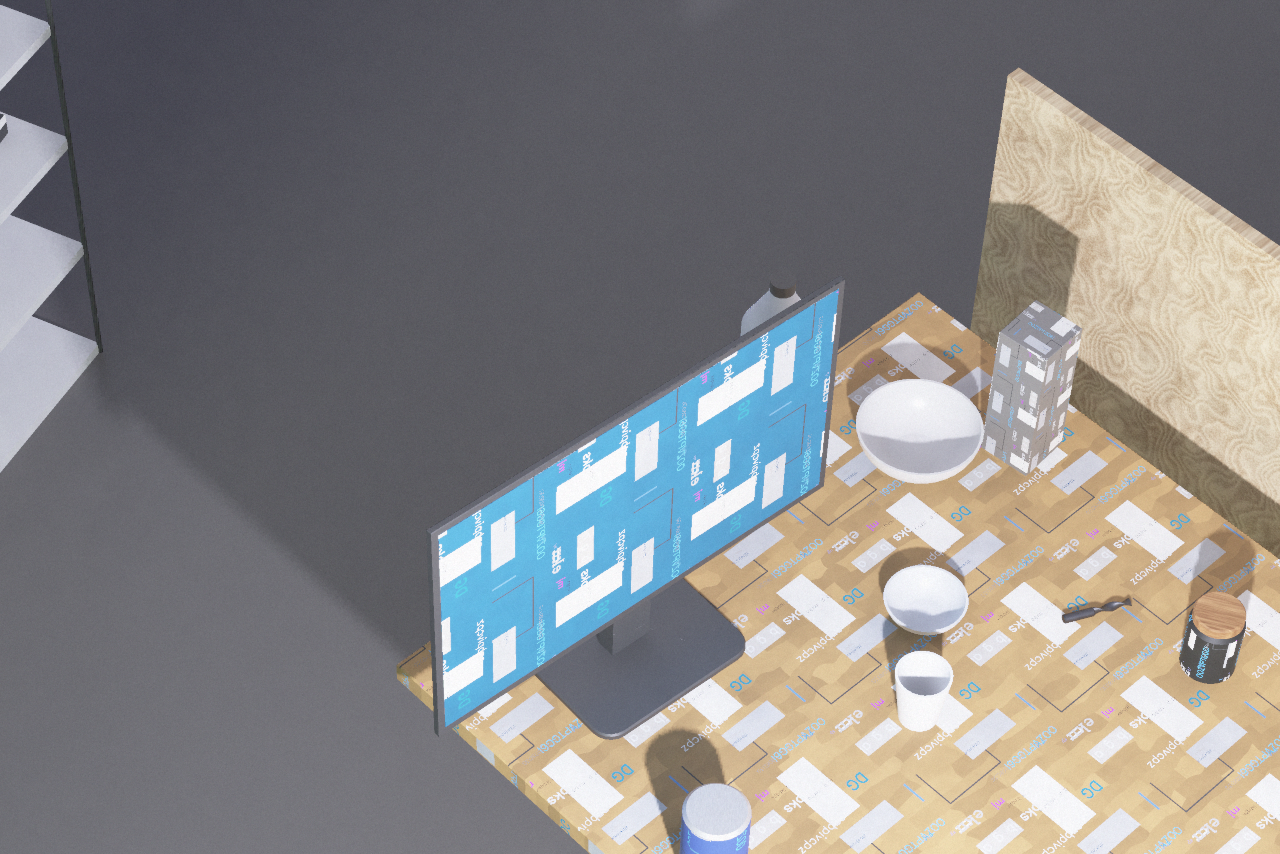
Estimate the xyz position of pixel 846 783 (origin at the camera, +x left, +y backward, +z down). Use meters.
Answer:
(-0.230, -3.635, 0.396)

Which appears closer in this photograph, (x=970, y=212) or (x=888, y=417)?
(x=888, y=417)

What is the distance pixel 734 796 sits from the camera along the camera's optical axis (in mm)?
3487

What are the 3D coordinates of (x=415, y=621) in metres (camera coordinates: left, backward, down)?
(0.321, -4.668, 0.278)

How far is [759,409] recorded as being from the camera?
141.27 inches

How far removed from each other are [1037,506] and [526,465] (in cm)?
115.6

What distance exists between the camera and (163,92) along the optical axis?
17.626 ft

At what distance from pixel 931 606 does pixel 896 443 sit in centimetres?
25.1

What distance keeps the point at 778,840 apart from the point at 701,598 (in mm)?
337

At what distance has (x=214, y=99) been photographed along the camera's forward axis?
536.4 cm

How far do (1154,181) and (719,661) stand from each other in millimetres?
780

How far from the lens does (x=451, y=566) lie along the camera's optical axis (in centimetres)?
335.6

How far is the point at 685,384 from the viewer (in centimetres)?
344.8

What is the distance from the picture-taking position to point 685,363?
5006 mm

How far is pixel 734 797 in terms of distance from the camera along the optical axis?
348.6 centimetres

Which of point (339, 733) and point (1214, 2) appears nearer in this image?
point (339, 733)

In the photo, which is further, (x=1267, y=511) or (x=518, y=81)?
(x=518, y=81)
